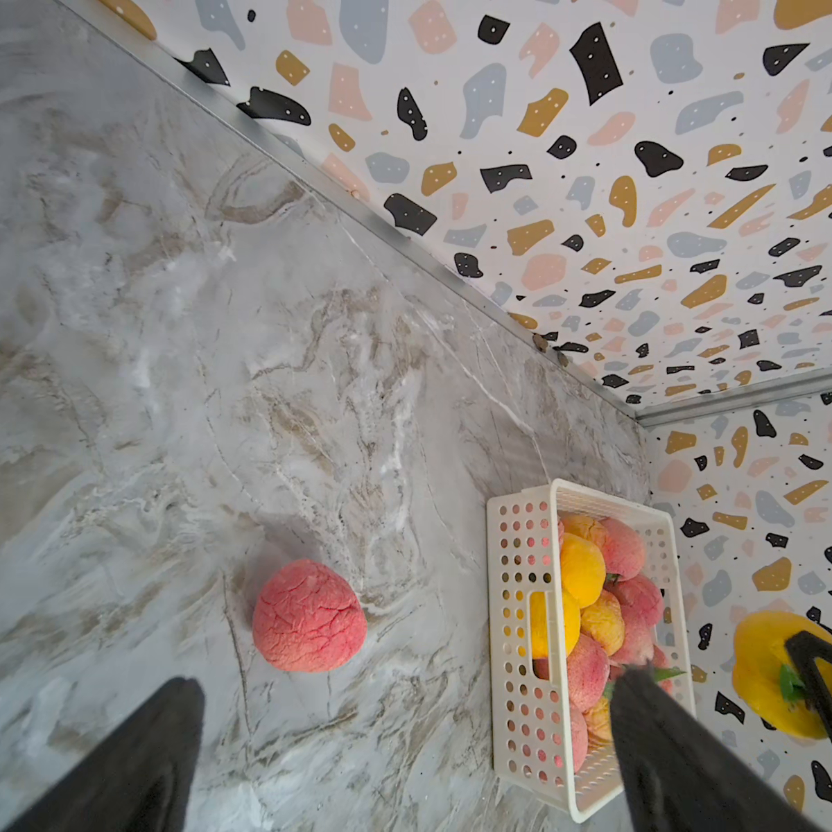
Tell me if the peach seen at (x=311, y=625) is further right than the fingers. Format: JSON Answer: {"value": false}
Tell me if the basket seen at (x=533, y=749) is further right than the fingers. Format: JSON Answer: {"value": true}
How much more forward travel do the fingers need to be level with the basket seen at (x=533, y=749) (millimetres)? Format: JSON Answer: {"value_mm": 165}
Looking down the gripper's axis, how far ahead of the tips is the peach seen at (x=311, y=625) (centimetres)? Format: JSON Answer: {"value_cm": 12.1}
